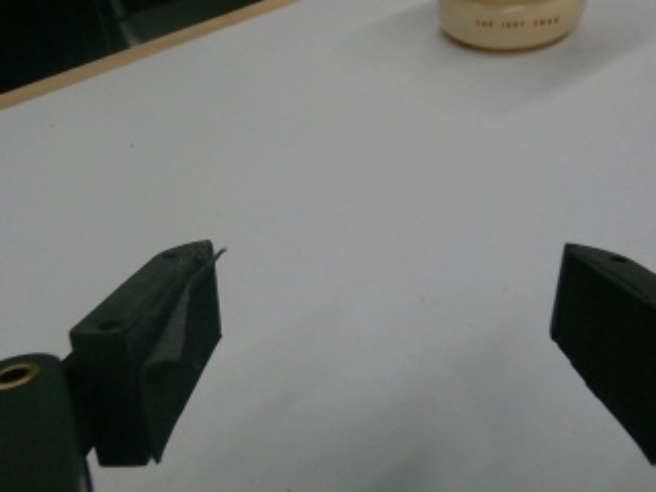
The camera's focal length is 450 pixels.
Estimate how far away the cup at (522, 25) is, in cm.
30.8
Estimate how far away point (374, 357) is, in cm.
16.5
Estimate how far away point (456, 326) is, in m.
0.170
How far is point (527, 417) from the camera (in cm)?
14.5
